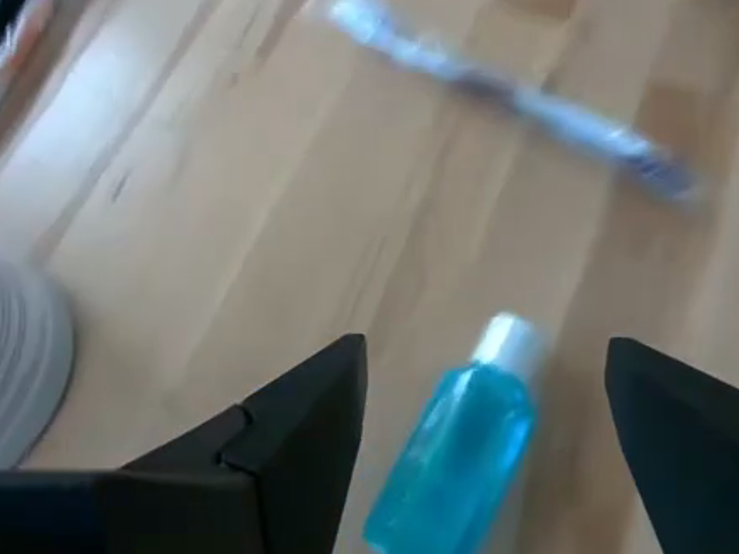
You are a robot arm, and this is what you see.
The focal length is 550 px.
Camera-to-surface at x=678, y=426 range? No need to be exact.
Close to 7 cm.
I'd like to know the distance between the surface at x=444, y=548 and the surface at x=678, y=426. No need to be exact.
My estimate is 12 cm.
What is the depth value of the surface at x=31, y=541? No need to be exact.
The camera is 4 cm from the surface at x=31, y=541.
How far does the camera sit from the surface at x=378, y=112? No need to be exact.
Maybe 26 cm.
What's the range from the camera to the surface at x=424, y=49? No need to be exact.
The depth is 26 cm.
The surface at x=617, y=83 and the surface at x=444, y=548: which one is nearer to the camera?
The surface at x=444, y=548 is nearer the lens.
